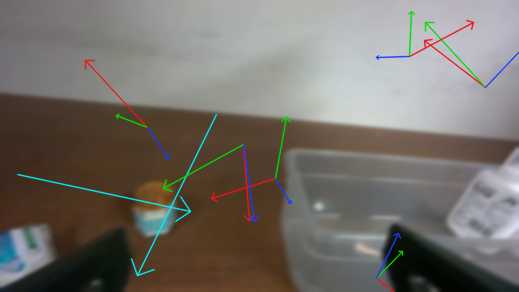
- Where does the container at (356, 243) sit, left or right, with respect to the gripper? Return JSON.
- {"value": "right"}
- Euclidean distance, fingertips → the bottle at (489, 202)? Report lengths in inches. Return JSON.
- {"value_in": 14.8}
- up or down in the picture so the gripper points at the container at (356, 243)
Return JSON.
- {"value": "down"}
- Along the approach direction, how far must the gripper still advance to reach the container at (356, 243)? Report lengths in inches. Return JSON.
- {"value_in": 3.5}
